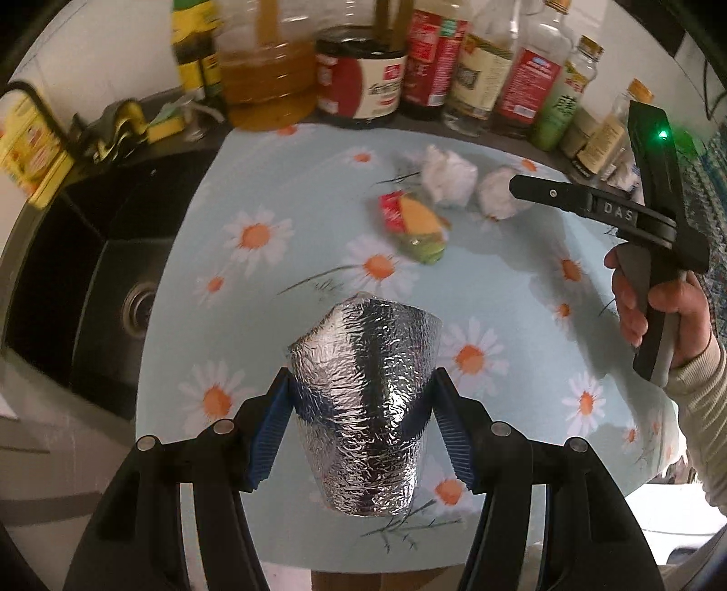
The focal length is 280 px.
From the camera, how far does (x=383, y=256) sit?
0.220 meters

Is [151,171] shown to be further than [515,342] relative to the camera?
Yes

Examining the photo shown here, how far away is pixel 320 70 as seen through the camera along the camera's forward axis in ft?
0.719

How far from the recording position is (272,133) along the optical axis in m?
0.271

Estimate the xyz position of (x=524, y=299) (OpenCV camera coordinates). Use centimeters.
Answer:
(13.9, -0.4, 21.7)

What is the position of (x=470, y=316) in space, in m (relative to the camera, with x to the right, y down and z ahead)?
(0.081, 0.010, 0.207)

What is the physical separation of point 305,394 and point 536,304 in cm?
21.3

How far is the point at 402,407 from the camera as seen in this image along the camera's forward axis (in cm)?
9.3

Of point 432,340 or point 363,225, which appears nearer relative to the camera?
point 432,340

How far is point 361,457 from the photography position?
0.087 metres

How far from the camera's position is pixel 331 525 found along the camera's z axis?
5.74 inches

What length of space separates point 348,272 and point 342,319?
12.0 centimetres

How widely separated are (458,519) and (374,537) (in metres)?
0.062

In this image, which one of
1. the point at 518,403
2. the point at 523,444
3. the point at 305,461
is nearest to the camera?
the point at 523,444

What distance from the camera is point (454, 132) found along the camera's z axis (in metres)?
0.296

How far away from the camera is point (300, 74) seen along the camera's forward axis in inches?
8.89

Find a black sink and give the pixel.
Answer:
(114, 255)

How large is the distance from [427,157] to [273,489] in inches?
11.44
